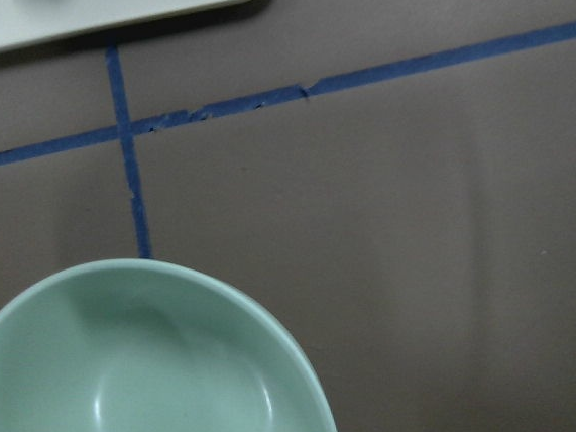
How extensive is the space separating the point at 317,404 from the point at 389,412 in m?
0.134

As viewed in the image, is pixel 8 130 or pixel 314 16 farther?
pixel 8 130

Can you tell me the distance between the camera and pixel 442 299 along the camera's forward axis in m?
0.283

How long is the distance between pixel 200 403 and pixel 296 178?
0.152m

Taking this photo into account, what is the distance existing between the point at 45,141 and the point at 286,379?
0.833 ft

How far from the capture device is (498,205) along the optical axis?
0.278 meters

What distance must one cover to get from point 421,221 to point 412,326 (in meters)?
0.065

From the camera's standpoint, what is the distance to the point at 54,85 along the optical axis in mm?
332

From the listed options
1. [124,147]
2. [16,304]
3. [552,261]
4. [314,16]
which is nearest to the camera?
[16,304]

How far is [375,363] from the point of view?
0.290 metres

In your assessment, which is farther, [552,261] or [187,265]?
[187,265]

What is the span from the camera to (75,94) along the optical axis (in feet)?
1.080

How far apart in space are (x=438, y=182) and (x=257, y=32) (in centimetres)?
15.1

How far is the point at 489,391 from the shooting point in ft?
0.911

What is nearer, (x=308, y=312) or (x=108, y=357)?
(x=108, y=357)

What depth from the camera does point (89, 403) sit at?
20.3 cm

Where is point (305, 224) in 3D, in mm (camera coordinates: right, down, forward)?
(11, 5, 299)

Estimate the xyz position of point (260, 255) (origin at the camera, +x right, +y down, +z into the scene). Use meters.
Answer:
(-0.018, 0.026, 0.304)

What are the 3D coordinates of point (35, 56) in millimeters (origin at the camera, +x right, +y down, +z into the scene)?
(-181, -115, 336)

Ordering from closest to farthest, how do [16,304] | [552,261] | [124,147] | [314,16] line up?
1. [16,304]
2. [552,261]
3. [314,16]
4. [124,147]

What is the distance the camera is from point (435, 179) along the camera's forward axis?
28.5 cm

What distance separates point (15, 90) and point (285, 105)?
0.200 meters

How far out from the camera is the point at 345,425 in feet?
0.964
